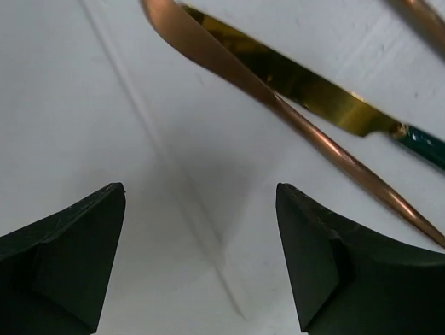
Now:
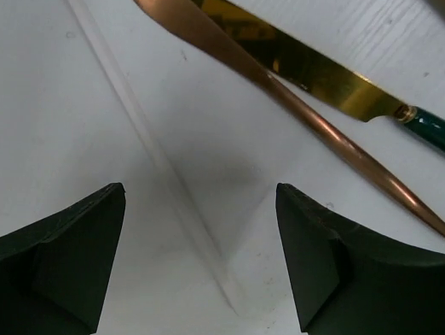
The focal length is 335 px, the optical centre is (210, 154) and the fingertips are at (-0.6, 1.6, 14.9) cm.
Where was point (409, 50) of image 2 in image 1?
[401, 74]
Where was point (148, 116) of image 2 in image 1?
[162, 126]
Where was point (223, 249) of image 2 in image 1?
[227, 248]
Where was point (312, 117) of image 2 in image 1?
[314, 133]
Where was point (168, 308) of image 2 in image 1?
[173, 306]
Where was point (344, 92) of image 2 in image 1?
[342, 110]
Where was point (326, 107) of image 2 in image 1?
[327, 124]
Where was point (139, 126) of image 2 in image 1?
[153, 134]
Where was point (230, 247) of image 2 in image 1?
[234, 247]
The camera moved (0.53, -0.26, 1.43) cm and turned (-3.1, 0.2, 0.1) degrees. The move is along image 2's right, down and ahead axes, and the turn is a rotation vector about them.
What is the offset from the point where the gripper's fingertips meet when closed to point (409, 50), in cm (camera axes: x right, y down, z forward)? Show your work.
In image 1: (401, 74)
Lens distortion: small
Without the rotation = (401, 74) rotated by (3.1, -0.2, -0.1) degrees = (402, 54)
Disparity in x = 402 - 409 = -7 px, too small to triangulate
Depth by eye ≈ 13.3 cm
Right of the camera = (x - centre x) × depth / focal length = (409 - 210) × 13.3 / 335 = 7.9 cm
Down from the camera = (y - centre y) × depth / focal length = (50 - 154) × 13.3 / 335 = -4.1 cm
From the fingertips = (right, down, depth) - fingertips = (7.9, -4.1, 13.3) - (-0.6, 1.6, 14.9) = (8.5, -5.7, -1.6) cm
Between the fingers? no
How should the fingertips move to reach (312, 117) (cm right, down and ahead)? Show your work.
In image 1: (314, 133)
Lens distortion: small
Without the rotation = (314, 133) rotated by (3.1, -0.2, -0.1) degrees = (313, 115)
Disparity in y = 115 - 117 = -2 px, too small to triangulate
Depth by eye ≈ 14.3 cm
Right of the camera = (x - centre x) × depth / focal length = (312 - 210) × 14.3 / 335 = 4.4 cm
Down from the camera = (y - centre y) × depth / focal length = (117 - 154) × 14.3 / 335 = -1.6 cm
From the fingertips = (right, down, depth) - fingertips = (4.4, -1.6, 14.3) - (-0.6, 1.6, 14.9) = (5.0, -3.2, -0.6) cm
Between the fingers? no
